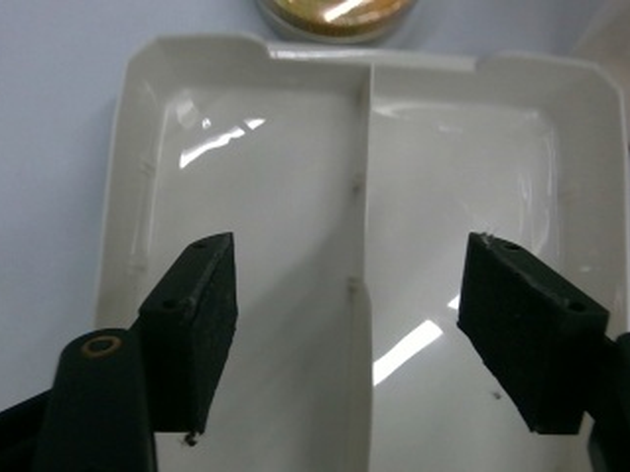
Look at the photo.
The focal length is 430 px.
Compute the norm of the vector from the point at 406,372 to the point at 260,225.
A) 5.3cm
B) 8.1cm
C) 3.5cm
B) 8.1cm
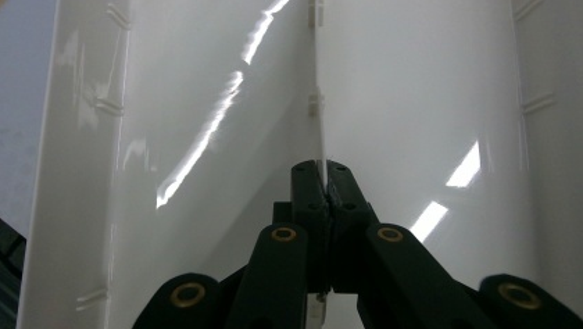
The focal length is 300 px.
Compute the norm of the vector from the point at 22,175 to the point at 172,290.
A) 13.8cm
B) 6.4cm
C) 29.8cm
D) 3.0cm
C) 29.8cm
